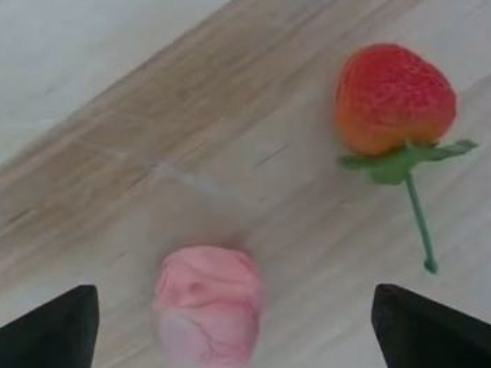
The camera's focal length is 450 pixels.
If someone pokes the left side of the small strawberry near column 395, row 99 from the camera's perspective, does it slide closer or farther with respect to the pink ball?
A: farther
B: closer
A
Which of the pink ball or the small strawberry near column 395, row 99 would a right-to-left scan of the image pass over second?
A: the pink ball
B: the small strawberry
A
